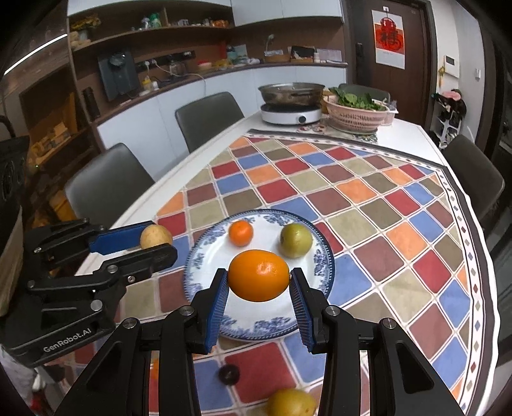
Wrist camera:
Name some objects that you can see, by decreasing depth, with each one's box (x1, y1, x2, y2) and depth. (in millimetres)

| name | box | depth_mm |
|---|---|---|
| gray chair | [339, 84, 390, 102] | 853 |
| gray chair | [175, 92, 244, 153] | 786 |
| white induction cooker | [261, 104, 322, 125] | 636 |
| gray chair | [64, 143, 155, 228] | 627 |
| green leafy vegetable | [329, 87, 386, 111] | 584 |
| metal pan | [258, 83, 324, 106] | 545 |
| pink plastic basket | [324, 95, 388, 132] | 528 |
| green round fruit | [279, 223, 313, 259] | 259 |
| blue and white plate | [184, 209, 334, 340] | 223 |
| dark purple round fruit | [218, 364, 240, 386] | 164 |

